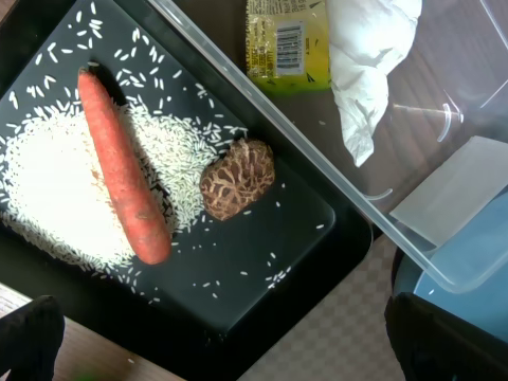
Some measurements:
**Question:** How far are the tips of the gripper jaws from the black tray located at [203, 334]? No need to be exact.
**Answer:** 23 cm in a straight line.

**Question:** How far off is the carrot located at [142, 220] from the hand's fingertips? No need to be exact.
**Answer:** 15 cm from the fingertips.

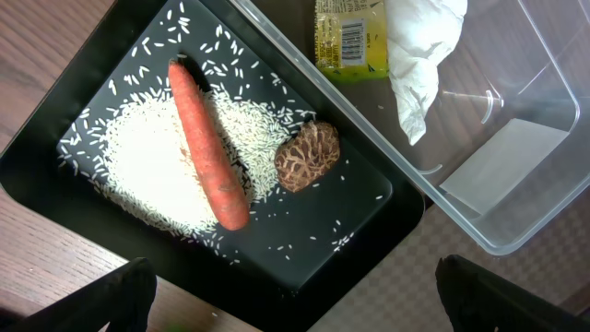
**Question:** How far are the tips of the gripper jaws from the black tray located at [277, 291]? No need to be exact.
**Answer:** 24 cm in a straight line.

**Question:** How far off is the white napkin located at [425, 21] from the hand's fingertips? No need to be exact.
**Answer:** 21 cm from the fingertips.

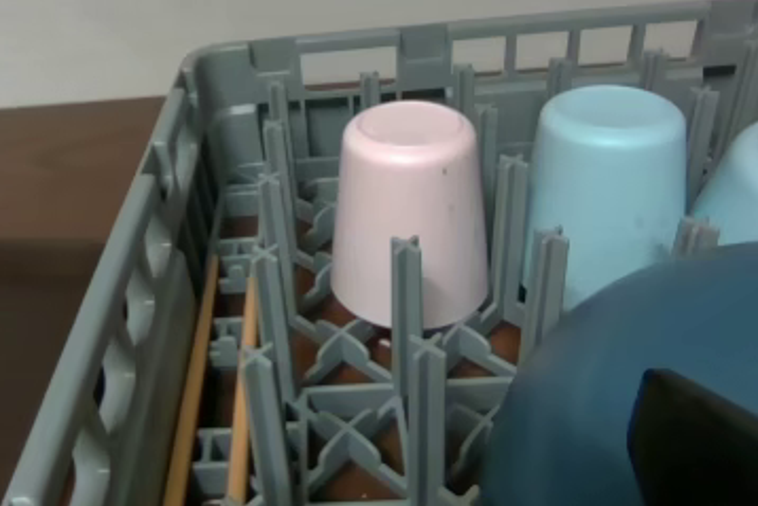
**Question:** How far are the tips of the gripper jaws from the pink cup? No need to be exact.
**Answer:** 19 cm in a straight line.

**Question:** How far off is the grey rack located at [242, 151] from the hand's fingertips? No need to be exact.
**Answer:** 37 cm from the fingertips.

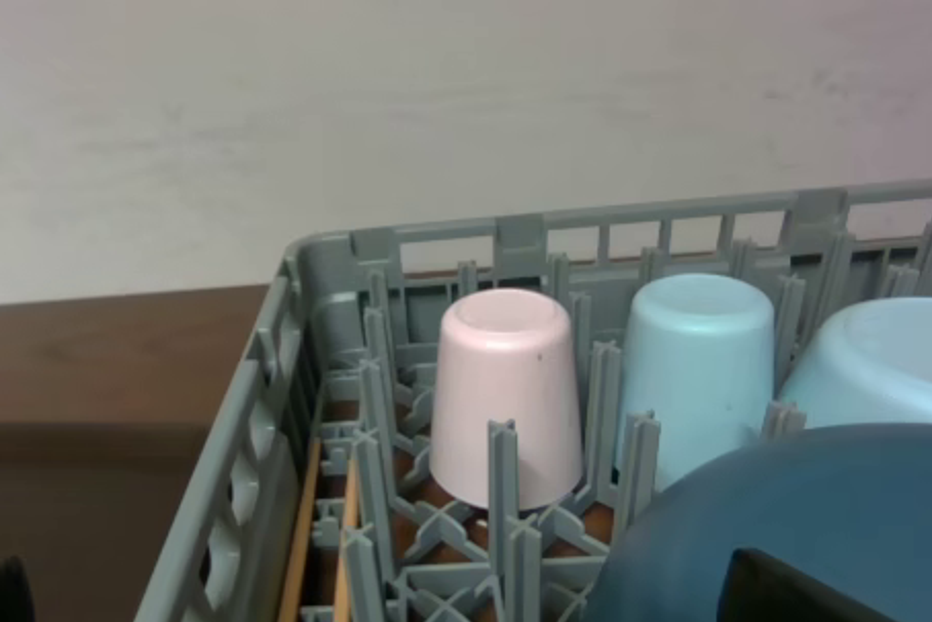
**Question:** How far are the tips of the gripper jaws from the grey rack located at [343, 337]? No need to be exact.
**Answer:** 37 cm in a straight line.

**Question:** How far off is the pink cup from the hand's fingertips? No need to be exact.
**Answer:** 20 cm from the fingertips.

